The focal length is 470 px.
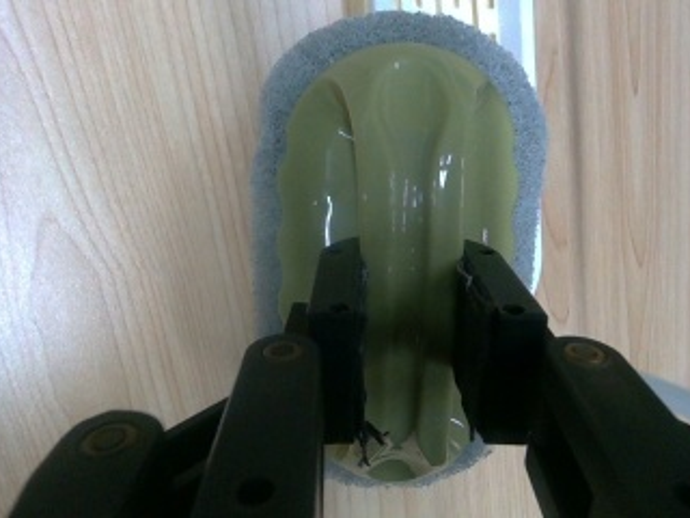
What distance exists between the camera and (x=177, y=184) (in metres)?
0.169

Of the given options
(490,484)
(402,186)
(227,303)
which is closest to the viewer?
(402,186)

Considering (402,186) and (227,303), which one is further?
(227,303)

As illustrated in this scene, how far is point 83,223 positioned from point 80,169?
0.70 inches

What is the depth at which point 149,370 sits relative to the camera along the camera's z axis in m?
0.175

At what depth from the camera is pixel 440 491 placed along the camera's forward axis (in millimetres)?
239

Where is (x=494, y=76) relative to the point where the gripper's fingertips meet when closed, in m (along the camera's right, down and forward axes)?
(0.024, -0.051, 0.001)

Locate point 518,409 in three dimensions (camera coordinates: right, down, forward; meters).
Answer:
(0.030, 0.026, 0.079)

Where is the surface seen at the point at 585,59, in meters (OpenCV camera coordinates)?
(0.121, -0.100, 0.230)

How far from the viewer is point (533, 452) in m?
0.076

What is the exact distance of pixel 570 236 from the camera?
0.804 feet

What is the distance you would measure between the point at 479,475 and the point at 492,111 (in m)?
0.212

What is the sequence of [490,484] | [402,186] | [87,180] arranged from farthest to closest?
[490,484]
[87,180]
[402,186]

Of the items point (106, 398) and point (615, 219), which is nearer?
point (106, 398)

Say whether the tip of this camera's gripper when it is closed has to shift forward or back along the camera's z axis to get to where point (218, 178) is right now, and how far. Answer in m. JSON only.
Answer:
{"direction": "forward", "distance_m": 0.062}

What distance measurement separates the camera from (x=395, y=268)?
0.093 metres

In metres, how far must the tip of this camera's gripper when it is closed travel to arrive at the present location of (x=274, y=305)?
0.034

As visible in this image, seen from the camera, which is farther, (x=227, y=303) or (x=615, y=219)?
(x=615, y=219)

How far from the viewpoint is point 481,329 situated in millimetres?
79

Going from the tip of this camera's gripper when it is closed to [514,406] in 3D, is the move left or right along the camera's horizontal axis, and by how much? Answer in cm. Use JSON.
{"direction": "right", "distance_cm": 1.7}

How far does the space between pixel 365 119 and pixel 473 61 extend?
0.121 feet

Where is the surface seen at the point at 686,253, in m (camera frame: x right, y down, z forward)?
(0.214, -0.003, 0.284)

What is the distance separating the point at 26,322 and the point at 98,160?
5.9cm

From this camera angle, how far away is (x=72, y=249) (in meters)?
0.160

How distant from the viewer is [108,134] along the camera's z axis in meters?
0.159

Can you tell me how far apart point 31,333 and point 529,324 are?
0.525ft

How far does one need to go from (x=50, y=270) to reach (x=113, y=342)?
32 millimetres
